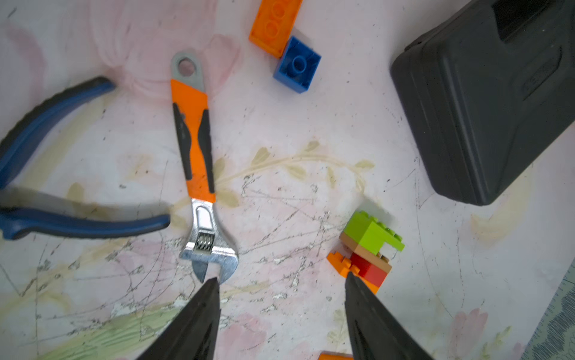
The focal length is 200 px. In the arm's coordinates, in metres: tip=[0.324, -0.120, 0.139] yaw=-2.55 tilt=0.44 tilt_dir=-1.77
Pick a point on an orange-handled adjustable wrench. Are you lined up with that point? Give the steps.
Orange-handled adjustable wrench: pixel (199, 175)
Going straight down, the gripper lands at: (245, 207)
Error right in the image ~ -0.042 m
Error up in the image ~ 0.036 m
Image right, in the arm's axes = (cos(yaw), sin(yaw)) = (cos(-2.55), sin(-2.55)) = (-0.830, -0.558)
Image up, in the arm's axes = (-sin(yaw), cos(yaw)) = (0.558, -0.830)
Move = error right * image right + error up * image up = -0.042 * (-0.830, -0.558) + 0.036 * (0.558, -0.830) = (0.055, -0.006) m
New position = tip + move = (0.324, -0.120) + (0.055, -0.006) = (0.379, -0.126) m
Distance to move = sqrt(0.055**2 + (-0.006)**2) = 0.055 m
Lined up (within 0.02 m)? 0.055 >= 0.02, so no
